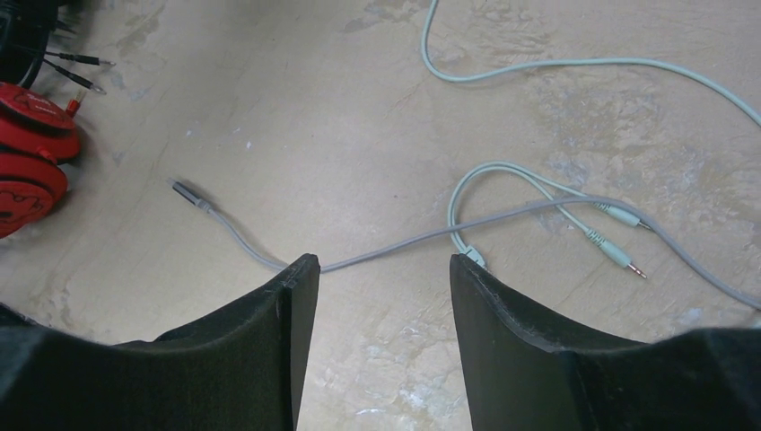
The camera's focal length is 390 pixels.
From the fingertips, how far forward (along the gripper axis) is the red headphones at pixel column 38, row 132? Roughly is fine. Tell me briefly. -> 21 cm more.
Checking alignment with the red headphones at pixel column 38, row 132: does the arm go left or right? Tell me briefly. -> The red headphones at pixel column 38, row 132? left.
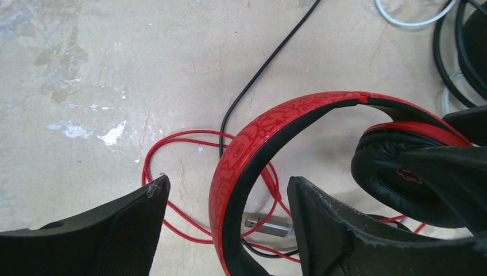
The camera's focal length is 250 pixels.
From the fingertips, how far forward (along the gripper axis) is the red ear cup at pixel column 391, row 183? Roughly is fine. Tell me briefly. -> 2 cm more.
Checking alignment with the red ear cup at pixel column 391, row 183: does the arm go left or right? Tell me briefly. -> The red ear cup at pixel column 391, row 183? right.
